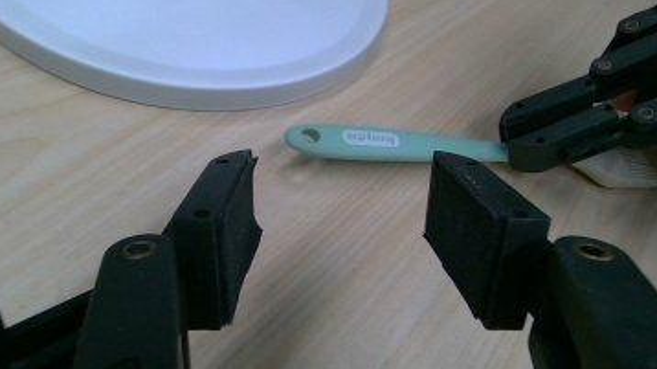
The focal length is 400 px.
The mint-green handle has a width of 1 centimetre.
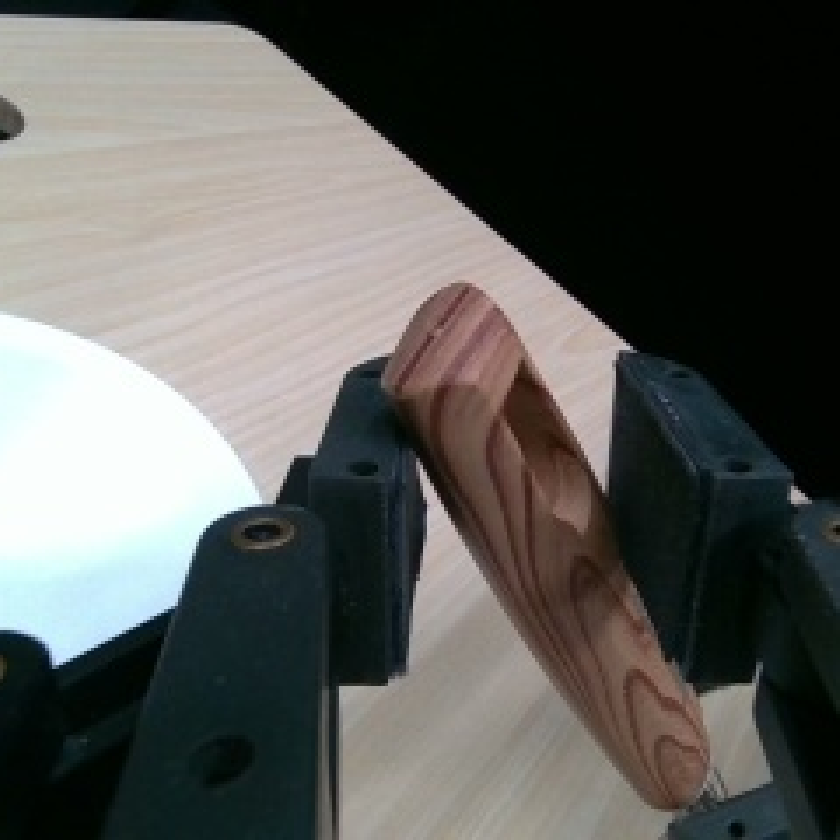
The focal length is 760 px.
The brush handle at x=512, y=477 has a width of 2 centimetres.
